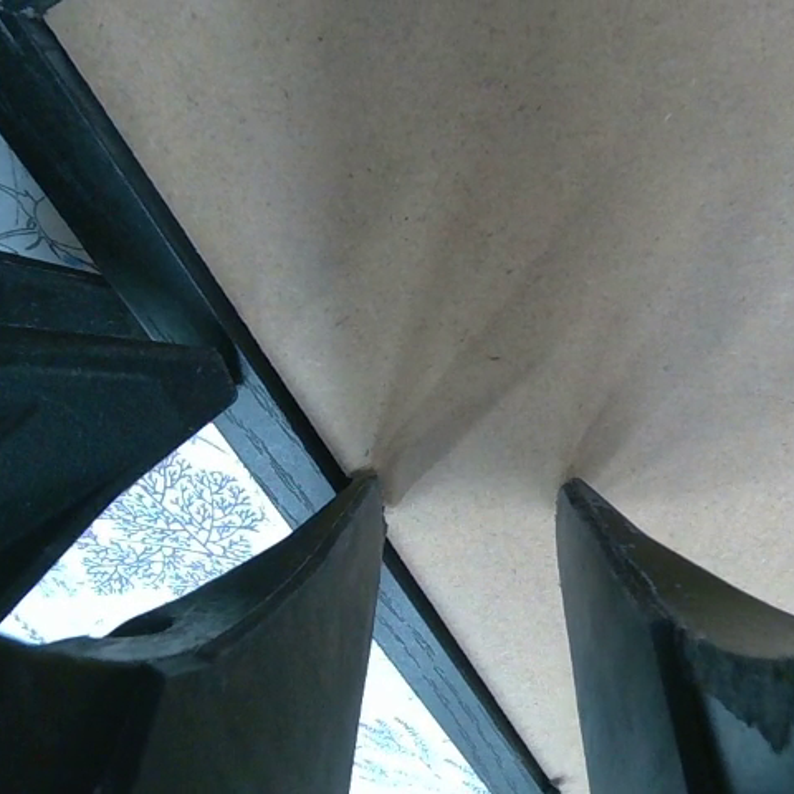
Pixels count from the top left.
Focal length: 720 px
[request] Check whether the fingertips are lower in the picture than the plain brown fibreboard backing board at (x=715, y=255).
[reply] Yes.
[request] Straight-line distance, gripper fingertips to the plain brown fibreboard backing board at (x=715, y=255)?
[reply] Approx. 6.7 cm.
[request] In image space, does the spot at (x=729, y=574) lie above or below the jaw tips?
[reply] Below.
